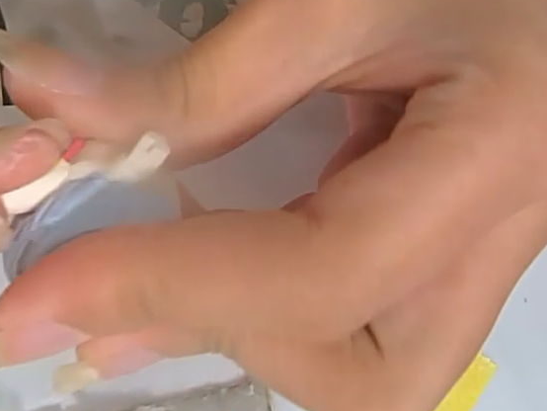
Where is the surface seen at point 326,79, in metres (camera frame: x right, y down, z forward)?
(0.009, -0.021, 0.091)

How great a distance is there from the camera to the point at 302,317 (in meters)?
0.067

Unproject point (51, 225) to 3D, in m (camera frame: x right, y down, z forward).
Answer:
(-0.028, 0.002, 0.082)

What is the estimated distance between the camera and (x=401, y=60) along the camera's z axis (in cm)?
8.2

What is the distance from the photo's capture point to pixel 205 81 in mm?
92

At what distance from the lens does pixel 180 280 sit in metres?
0.069

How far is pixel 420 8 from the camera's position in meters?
0.083

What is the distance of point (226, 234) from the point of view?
70 millimetres

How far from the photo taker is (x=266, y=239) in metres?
0.068

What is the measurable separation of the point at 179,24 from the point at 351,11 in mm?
164

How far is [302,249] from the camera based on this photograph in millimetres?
66

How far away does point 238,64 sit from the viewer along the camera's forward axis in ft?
0.304

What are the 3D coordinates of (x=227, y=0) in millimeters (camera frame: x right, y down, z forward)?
(-17, -88, 244)
